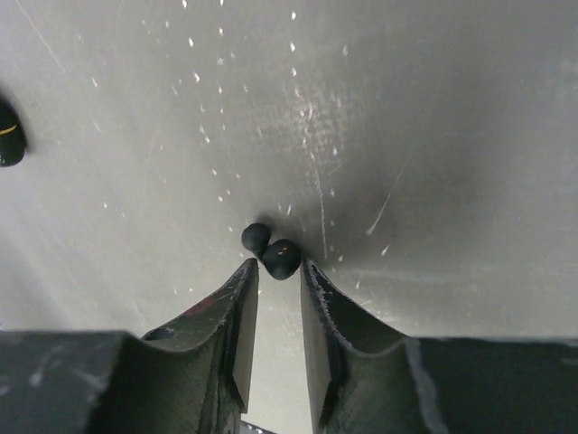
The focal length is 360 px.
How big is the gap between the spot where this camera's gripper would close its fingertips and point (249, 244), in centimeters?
1.6

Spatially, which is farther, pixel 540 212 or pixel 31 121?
pixel 31 121

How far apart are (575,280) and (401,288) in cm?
5.2

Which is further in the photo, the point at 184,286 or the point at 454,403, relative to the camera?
the point at 184,286

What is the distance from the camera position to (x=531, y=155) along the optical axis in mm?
90

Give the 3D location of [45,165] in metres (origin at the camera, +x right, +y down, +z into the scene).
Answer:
(-0.157, -0.036, 0.226)

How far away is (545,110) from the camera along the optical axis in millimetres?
84

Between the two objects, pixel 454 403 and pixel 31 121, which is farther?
pixel 31 121

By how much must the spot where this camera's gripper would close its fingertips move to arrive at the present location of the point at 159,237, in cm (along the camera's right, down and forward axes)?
(-7.0, -1.0, 5.1)

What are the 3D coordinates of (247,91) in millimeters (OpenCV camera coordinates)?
(-15, -45, 123)

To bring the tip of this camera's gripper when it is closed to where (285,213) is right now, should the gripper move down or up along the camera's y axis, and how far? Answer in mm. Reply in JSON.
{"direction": "up", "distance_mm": 23}

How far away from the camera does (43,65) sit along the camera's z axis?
175 mm

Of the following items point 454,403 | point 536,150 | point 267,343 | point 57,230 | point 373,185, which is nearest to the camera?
point 454,403

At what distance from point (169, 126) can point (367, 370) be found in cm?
13.6

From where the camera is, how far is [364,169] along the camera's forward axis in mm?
115

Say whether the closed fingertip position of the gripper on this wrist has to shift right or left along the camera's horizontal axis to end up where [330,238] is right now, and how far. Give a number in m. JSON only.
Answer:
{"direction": "right", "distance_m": 0.020}

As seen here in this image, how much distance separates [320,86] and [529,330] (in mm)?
104

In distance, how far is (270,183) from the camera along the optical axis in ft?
0.455

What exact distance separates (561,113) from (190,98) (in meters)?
0.119

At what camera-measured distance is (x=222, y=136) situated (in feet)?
0.456

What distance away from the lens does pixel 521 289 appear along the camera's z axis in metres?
0.109

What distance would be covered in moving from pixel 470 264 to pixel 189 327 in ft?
0.290

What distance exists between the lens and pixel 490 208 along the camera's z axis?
0.101 m

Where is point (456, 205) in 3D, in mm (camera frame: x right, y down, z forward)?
(51, -4, 106)

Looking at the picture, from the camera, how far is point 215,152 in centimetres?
14.5

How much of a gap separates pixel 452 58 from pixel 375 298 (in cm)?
9.0

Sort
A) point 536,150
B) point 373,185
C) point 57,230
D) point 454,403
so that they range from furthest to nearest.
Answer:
point 57,230, point 373,185, point 536,150, point 454,403
